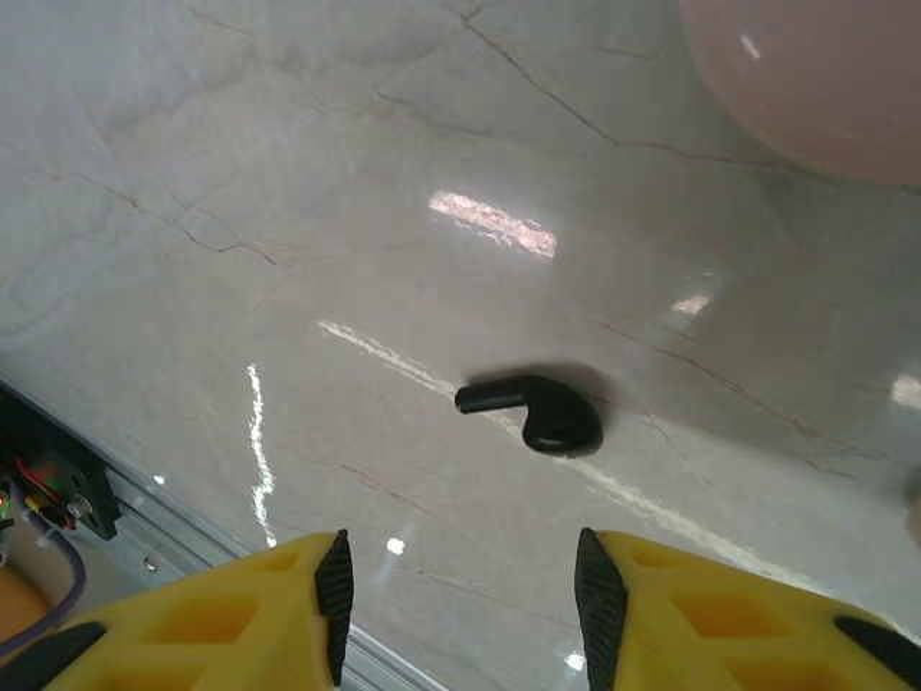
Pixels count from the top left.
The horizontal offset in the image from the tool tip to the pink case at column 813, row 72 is 3.4 cm right.
